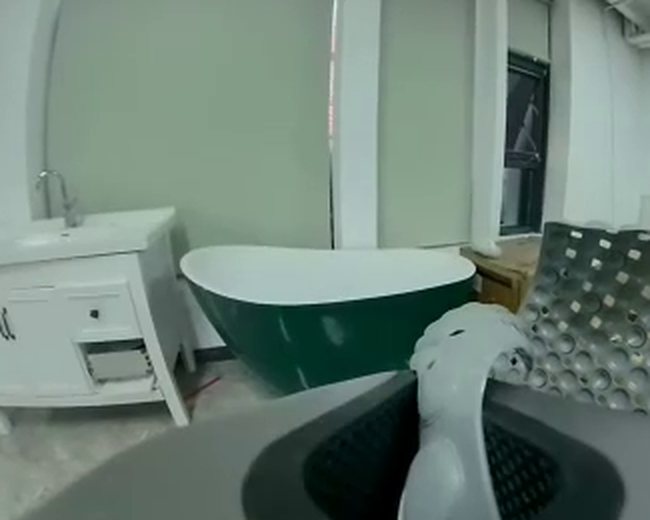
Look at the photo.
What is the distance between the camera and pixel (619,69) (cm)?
170
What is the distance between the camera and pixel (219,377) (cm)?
158
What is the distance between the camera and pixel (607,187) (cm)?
204
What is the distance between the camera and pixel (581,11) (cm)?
147
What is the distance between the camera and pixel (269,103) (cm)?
156
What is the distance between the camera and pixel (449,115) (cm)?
176
